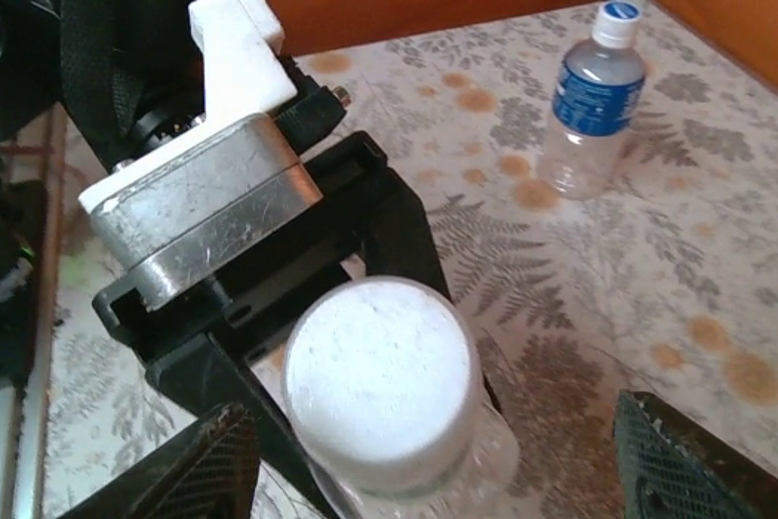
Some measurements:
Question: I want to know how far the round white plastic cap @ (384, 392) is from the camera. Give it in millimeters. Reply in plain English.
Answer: Around 107 millimetres.

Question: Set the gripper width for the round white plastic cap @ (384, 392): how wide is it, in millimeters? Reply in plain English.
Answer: Just about 38 millimetres.

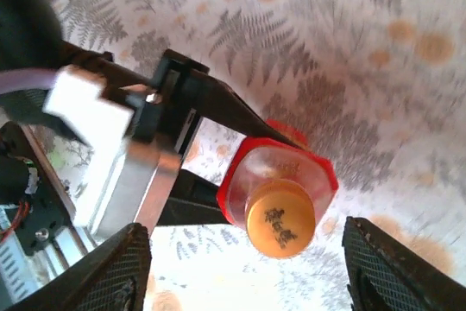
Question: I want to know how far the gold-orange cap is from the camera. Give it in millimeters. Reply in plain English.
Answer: Around 137 millimetres.

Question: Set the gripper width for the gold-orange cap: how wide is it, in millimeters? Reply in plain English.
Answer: Just about 28 millimetres.

